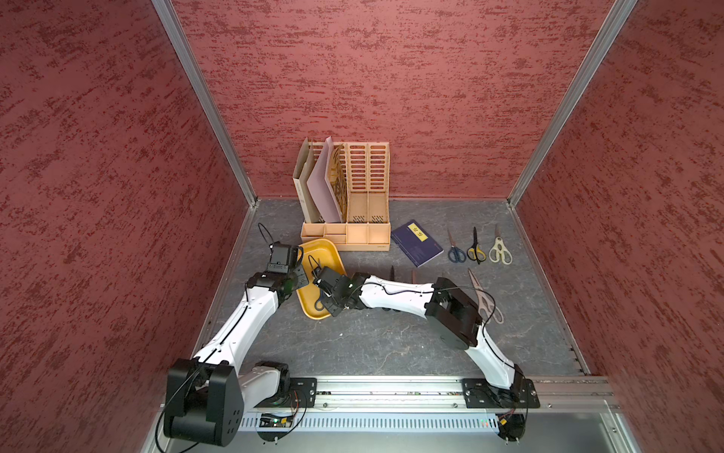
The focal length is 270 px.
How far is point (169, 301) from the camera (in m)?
0.765
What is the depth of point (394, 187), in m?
1.233
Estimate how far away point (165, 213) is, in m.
0.753
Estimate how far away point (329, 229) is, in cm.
104.3
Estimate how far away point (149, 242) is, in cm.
69.4
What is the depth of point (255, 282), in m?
0.590
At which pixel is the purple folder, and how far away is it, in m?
(317, 183), 0.957 m
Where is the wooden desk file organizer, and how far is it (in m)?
(365, 226), 1.022 m
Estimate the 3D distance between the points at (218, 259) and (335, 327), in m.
0.509
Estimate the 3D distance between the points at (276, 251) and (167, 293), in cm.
36.8
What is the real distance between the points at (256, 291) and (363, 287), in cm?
23.5
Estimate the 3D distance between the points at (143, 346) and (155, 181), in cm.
41.5
